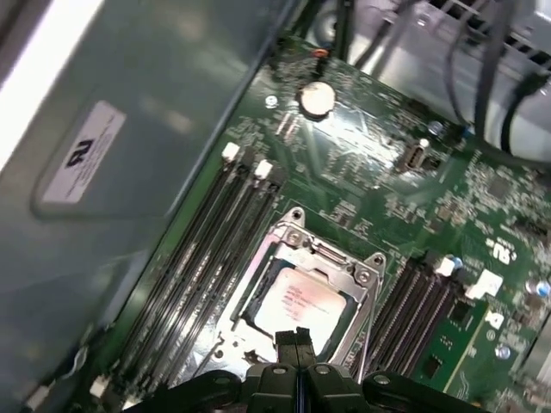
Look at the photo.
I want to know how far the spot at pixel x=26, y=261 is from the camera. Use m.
0.094 m.
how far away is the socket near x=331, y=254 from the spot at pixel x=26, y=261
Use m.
0.146 m.
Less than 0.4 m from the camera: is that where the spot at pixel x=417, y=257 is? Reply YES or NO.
YES.
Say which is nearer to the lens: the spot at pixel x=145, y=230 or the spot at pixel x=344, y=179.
The spot at pixel x=145, y=230.
